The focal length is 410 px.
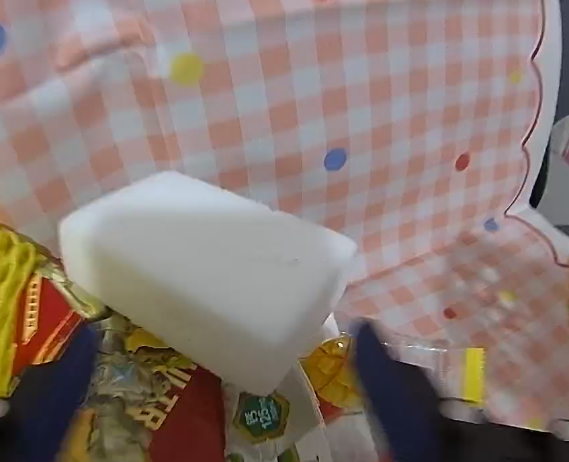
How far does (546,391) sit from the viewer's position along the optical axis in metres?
0.21

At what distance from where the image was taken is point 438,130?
25.4 cm

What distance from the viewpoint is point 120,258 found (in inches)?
5.36

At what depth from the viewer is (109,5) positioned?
14.1 centimetres

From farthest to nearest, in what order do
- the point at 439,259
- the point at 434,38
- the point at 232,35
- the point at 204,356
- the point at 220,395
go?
the point at 439,259
the point at 434,38
the point at 232,35
the point at 220,395
the point at 204,356

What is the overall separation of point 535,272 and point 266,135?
0.795 feet

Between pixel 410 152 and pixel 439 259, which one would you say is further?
pixel 439 259

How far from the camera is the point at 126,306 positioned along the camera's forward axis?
140 mm

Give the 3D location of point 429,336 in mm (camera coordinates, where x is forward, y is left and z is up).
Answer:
(250, -95, -67)

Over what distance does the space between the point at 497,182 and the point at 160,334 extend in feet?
0.94

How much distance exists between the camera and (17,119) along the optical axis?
13.6cm

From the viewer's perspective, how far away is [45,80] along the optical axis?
13.8cm

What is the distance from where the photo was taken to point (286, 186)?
0.23 metres

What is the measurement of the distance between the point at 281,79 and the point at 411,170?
0.12 metres

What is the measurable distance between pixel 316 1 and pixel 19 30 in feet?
0.44

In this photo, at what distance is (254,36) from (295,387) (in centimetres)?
14.7

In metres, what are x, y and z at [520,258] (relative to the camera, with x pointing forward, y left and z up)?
(0.302, -0.196, -0.023)

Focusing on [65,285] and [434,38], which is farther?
[434,38]

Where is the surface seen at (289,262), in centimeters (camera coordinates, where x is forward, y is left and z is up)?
(14.3, -0.2, -1.1)

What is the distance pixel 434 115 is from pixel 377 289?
4.84 inches

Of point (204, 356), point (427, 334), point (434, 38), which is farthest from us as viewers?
point (427, 334)

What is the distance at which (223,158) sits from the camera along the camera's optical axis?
202 mm

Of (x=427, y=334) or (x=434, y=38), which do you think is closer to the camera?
(x=434, y=38)
